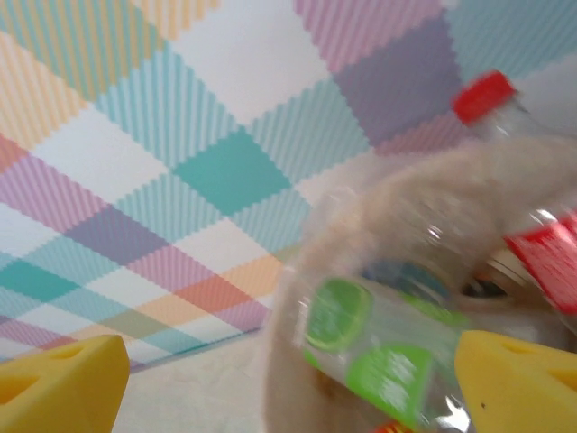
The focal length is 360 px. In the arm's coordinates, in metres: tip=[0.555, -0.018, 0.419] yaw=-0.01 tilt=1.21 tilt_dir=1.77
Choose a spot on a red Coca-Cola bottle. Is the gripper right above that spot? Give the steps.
Red Coca-Cola bottle: at (542, 234)
Where the gripper would land: (403, 421)
Gap right in the image ≈ 0.089 m
Gap up in the image ≈ 0.075 m
Image right, in the arm's axes = (cos(yaw), sin(yaw)) = (cos(-0.01), sin(-0.01)) = (1.000, -0.010)
Image up, in the arm's axes = (-sin(yaw), cos(yaw)) = (0.010, 1.000)
Move = gap right × image right + gap up × image up = 0.089 × (1.000, -0.010) + 0.075 × (0.010, 1.000) = (0.090, 0.074) m
Goal = tip + move = (0.555, -0.018) + (0.090, 0.074) = (0.645, 0.056) m
Length of the move = √(0.090² + 0.074²) = 0.117 m
Lined up (within 0.02 m)? 0.117 ≥ 0.02, so no
